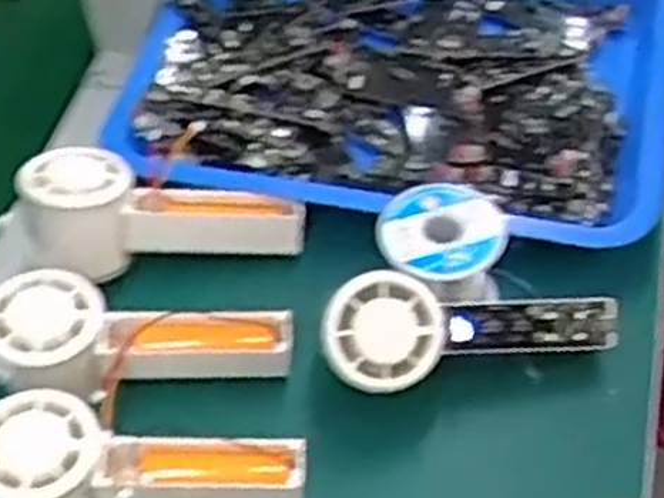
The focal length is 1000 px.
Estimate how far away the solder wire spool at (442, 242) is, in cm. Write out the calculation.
Opposite edges: (375, 239), (509, 239)
Real size ≈ 7.0 cm
Apparent size = 509 - 375 = 134 px
Depth = focal length * real size / apparent size = 1000 * 7.0 / 134 = 52.2 cm
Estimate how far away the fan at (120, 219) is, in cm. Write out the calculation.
Opposite edges: (15, 173), (300, 252)
Real size ≈ 16.6 cm
Apparent size = sqrt((300 - 15)^2 + (252 - 173)^2) = 296 px
Depth = focal length * real size / apparent size = 1000 * 16.6 / 296 = 56.1 cm
